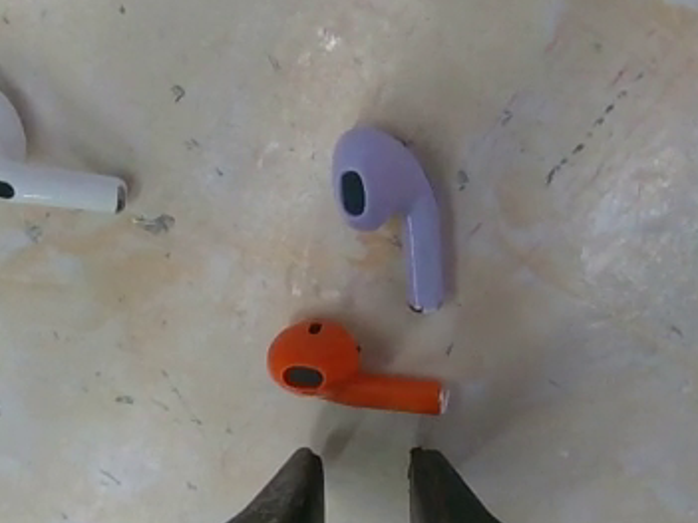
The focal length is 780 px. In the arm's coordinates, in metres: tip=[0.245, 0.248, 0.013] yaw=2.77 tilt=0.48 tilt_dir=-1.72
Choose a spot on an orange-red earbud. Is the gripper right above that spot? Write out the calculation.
Orange-red earbud: at (313, 358)
Going straight down, the gripper lands at: (371, 456)
Error right in the picture ≈ -0.009 m
Error up in the picture ≈ 0.024 m
Picture right, in the arm's axes = (cos(yaw), sin(yaw)) = (cos(2.77), sin(2.77)) = (-0.932, 0.363)
Picture up, in the arm's axes = (-sin(yaw), cos(yaw)) = (-0.363, -0.932)
Move = error right × picture right + error up × picture up = -0.009 × (-0.932, 0.363) + 0.024 × (-0.363, -0.932) = (0.000, -0.026) m
Target = tip + move = (0.245, 0.248) + (0.000, -0.026) = (0.245, 0.222) m
Distance to move = √(0.000² + (-0.026)²) = 0.026 m
Lined up (within 0.02 m)? 0.026 ≥ 0.02, so no
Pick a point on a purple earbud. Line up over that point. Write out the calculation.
Purple earbud: at (378, 175)
Going straight down, the gripper lands at: (371, 456)
Error right in the picture ≈ 0.003 m
Error up in the picture ≈ 0.056 m
Picture right, in the arm's axes = (cos(yaw), sin(yaw)) = (cos(2.77), sin(2.77)) = (-0.932, 0.363)
Picture up, in the arm's axes = (-sin(yaw), cos(yaw)) = (-0.363, -0.932)
Move = error right × picture right + error up × picture up = 0.003 × (-0.932, 0.363) + 0.056 × (-0.363, -0.932) = (-0.023, -0.051) m
Target = tip + move = (0.245, 0.248) + (-0.023, -0.051) = (0.222, 0.197) m
Distance to move = √((-0.023)² + (-0.051)²) = 0.056 m
Lined up already (within 0.02 m)? 0.056 ≥ 0.02, so no
